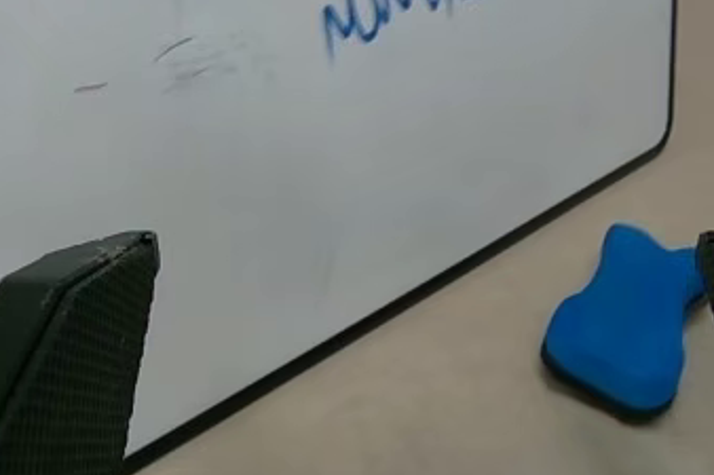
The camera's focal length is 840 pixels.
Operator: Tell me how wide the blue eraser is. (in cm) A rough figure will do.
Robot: 3 centimeters
